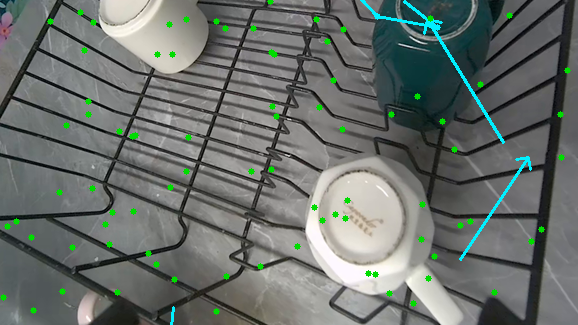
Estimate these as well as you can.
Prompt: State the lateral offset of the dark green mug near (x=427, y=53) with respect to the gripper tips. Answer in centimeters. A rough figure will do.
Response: 8 centimetres to the right.

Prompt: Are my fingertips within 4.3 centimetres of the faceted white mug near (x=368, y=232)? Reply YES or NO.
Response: NO.

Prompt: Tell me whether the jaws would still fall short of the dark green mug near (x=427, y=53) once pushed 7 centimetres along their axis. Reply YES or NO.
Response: YES.

